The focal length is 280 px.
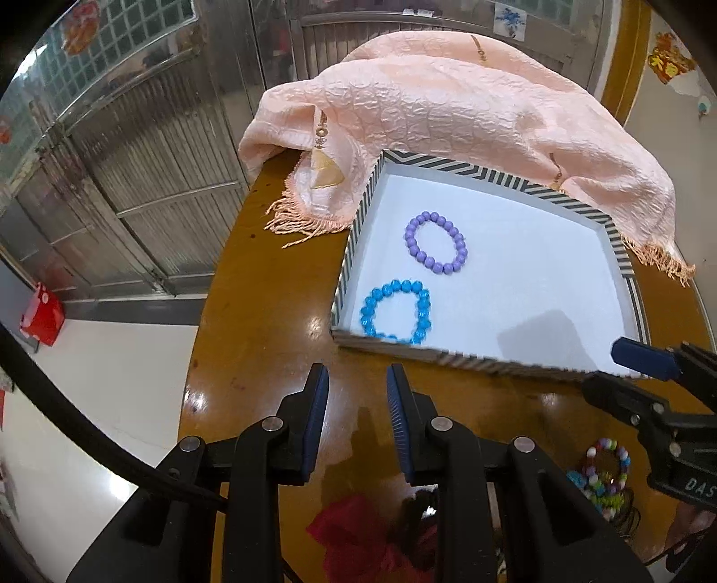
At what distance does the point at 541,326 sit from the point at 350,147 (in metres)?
0.272

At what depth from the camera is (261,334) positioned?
225 mm

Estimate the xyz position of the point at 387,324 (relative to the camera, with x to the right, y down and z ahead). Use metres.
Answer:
(0.023, 0.018, 0.221)

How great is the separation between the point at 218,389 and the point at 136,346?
136.7 centimetres

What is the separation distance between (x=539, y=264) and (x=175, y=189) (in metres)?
0.941

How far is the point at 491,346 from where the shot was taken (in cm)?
20.9

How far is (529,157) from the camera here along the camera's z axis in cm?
27.7

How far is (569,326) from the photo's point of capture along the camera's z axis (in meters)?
0.214

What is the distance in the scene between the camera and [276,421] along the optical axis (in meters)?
0.077

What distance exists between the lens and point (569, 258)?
0.252 metres

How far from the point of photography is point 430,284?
238 millimetres

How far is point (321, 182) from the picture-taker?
0.261m

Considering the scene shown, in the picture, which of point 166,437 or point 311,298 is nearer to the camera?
point 311,298

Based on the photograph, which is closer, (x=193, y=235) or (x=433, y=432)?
(x=433, y=432)

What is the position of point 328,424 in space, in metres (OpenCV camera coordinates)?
(-0.023, 0.091, 0.188)

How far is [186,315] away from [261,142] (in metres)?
1.153

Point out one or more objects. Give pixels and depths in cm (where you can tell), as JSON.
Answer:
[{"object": "blue bead bracelet", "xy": [395, 285]}, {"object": "purple bead bracelet", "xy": [433, 218]}, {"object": "round brown table", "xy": [269, 314], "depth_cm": 23.4}, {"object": "pink fringed scarf", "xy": [448, 103], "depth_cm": 23.9}, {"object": "multicoloured bead bracelet", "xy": [605, 471]}]

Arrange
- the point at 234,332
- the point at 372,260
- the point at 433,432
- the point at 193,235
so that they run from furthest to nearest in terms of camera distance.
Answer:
the point at 193,235 → the point at 372,260 → the point at 234,332 → the point at 433,432
